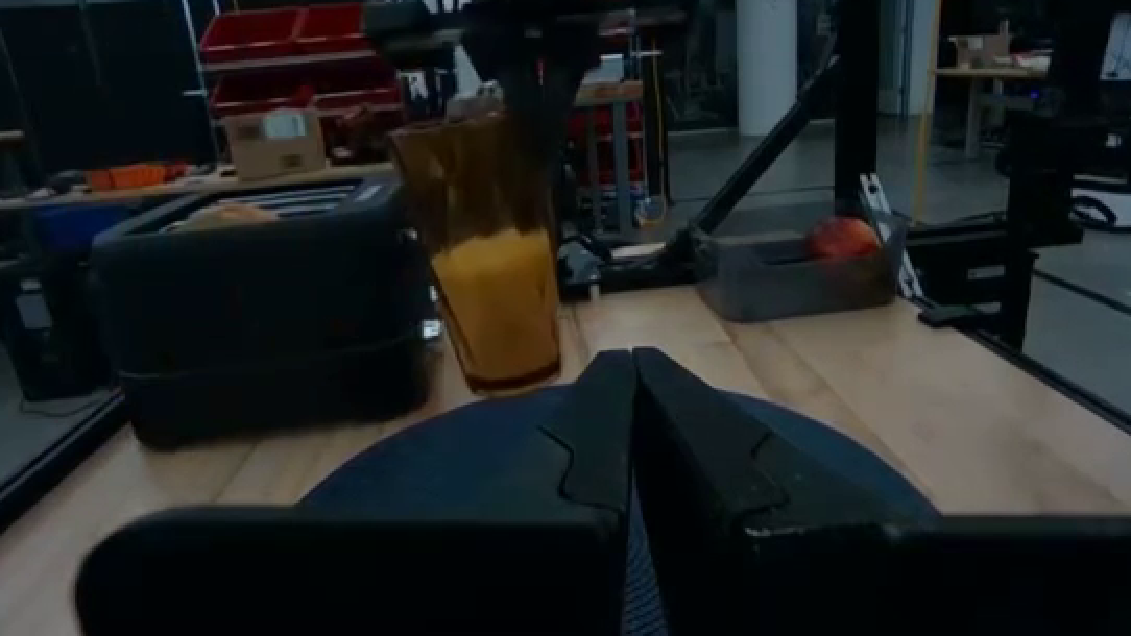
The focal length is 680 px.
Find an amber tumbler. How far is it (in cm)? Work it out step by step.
Position in the image: (472, 174)
Endpoints: (458, 122), (528, 384)
Apparent size = √((528 - 458)² + (384 - 122)²) = 271 px
Actual size ≈ 15.7 cm
Depth = focal length × actual size / apparent size = 680 × 15.7 / 271 = 39.4 cm
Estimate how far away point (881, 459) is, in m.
0.419
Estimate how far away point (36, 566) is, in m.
0.399
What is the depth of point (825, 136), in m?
0.805
